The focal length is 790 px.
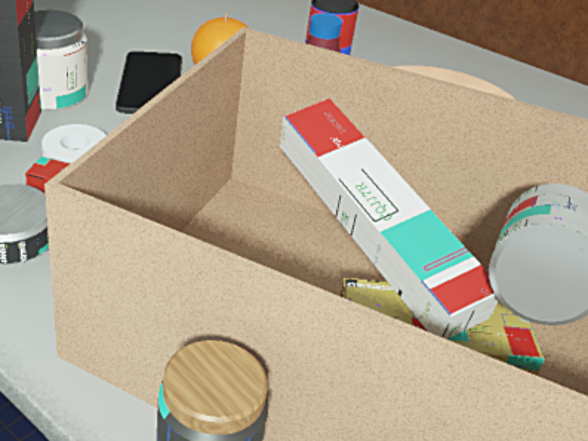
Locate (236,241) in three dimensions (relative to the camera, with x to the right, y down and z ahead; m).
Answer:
(-0.055, 0.020, 0.748)

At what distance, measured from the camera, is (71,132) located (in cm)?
83.0

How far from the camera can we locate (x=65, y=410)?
57.2cm

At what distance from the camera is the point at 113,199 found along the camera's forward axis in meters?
0.594

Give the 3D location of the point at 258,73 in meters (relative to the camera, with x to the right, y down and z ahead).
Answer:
(-0.034, -0.139, 0.747)

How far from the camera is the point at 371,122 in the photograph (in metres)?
0.729

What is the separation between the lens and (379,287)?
61.1 centimetres

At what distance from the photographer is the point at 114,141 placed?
0.564 m

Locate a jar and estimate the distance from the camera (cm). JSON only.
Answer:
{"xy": [209, 438], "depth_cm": 44.9}

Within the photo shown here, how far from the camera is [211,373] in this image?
46.3cm

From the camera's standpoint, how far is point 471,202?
734mm
